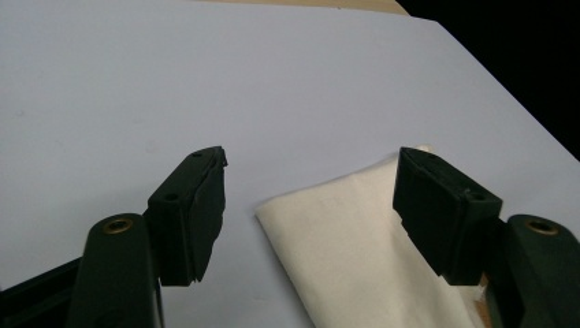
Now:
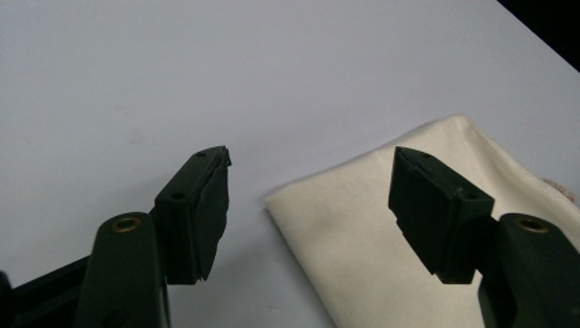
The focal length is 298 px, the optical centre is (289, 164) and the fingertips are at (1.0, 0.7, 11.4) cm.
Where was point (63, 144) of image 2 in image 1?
[86, 148]
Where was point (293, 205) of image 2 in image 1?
[278, 215]
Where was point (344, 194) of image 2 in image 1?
[320, 209]
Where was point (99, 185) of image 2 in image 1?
[114, 186]
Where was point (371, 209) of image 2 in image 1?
[343, 223]
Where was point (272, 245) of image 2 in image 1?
[260, 248]
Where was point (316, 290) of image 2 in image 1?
[297, 289]
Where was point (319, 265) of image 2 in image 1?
[299, 268]
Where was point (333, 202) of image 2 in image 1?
[311, 215]
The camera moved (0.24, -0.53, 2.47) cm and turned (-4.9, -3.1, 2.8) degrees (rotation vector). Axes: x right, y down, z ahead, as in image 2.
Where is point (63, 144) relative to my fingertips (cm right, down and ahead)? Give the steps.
Same point in image 1: (86, 148)
Lens distortion: small
With the camera's turn undone = (86, 148) rotated by (4.9, 3.1, -2.8) degrees = (106, 133)
Disparity in x = 106 - 63 = 43 px
Pixels from centre = 106 - 289 = -183 px
Depth = (focal length * move right - pixels from centre * move ahead) / disparity = (298 * 0.24 - (-183) * 2.47) / 43 = (71.52 - (-452.01)) / 43 = 523.53 / 43 = 12.2 cm
Right of the camera = (x - centre x) * depth / focal length = (63 - 289) * 12.2 / 298 = -9.3 cm
Down from the camera = (y - centre y) * depth / focal length = (144 - 164) * 12.2 / 298 = -0.8 cm
Offset = (right, down, depth) - fingertips = (-9.3, -0.8, 12.2) - (1.0, 0.7, 11.4) = (-10.3, -1.5, 0.8) cm
Would the fingertips close on that exact spot? no
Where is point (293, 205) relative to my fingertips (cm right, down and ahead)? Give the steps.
Same point in image 1: (278, 215)
Lens distortion: small
With the camera's turn undone = (278, 215) rotated by (4.9, 3.1, -2.8) degrees = (296, 189)
Disparity in y = 189 - 205 = -16 px
Pixels from centre = 189 - 164 = 25 px
Depth = (focal length * move down - pixels from centre * move ahead) / disparity = (298 * (-0.53) - 25 * 2.47) / (-16) = (-157.94 - 61.75) / (-16) = -219.69 / (-16) = 13.7 cm
Right of the camera = (x - centre x) * depth / focal length = (293 - 289) * 13.7 / 298 = 0.2 cm
Down from the camera = (y - centre y) * depth / focal length = (205 - 164) * 13.7 / 298 = 1.9 cm
Offset = (right, down, depth) - fingertips = (0.2, 1.9, 13.7) - (1.0, 0.7, 11.4) = (-0.8, 1.2, 2.3) cm
Would the fingertips close on that exact spot? no
